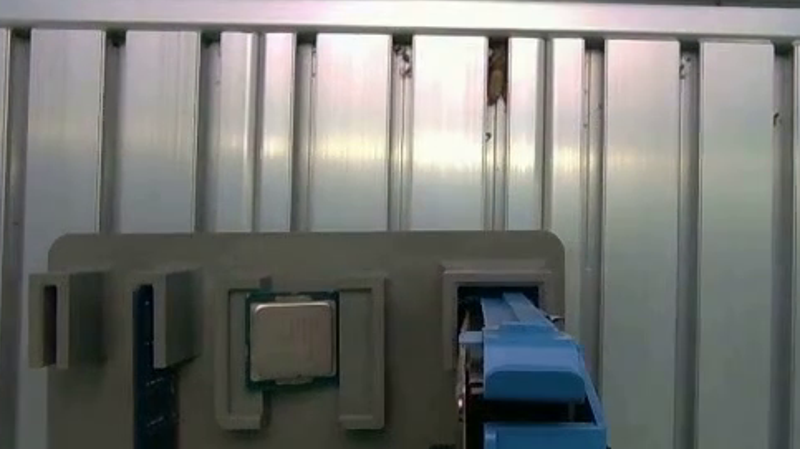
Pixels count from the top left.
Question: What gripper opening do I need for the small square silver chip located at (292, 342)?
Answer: 3.2 cm

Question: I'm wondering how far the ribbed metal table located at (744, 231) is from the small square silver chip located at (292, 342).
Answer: 18.8 cm

